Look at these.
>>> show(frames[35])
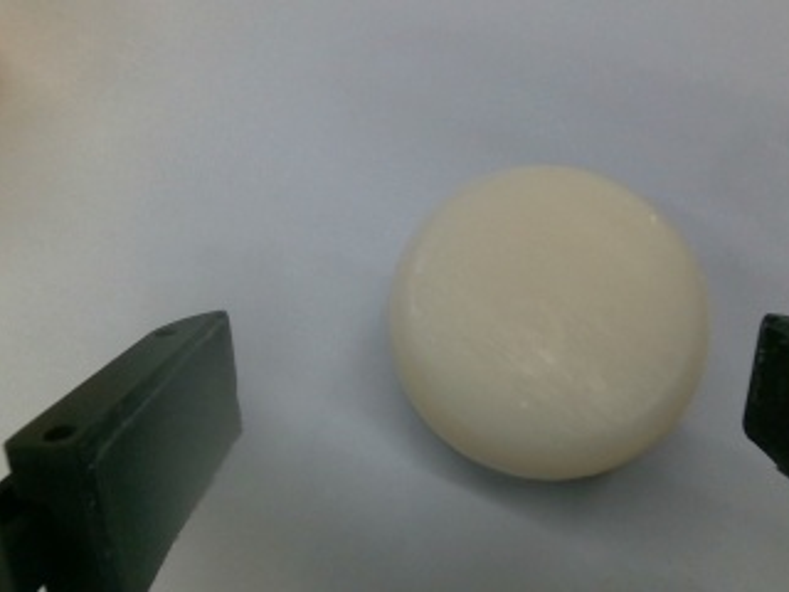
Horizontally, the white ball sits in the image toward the right.
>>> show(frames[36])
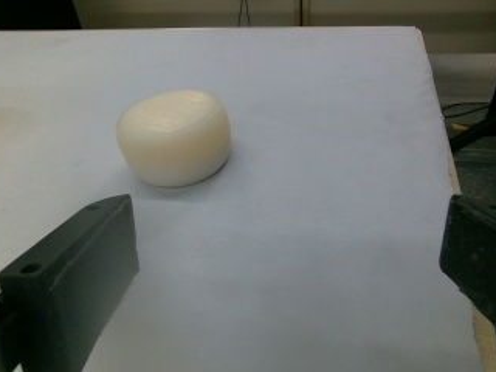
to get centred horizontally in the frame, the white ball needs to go right.
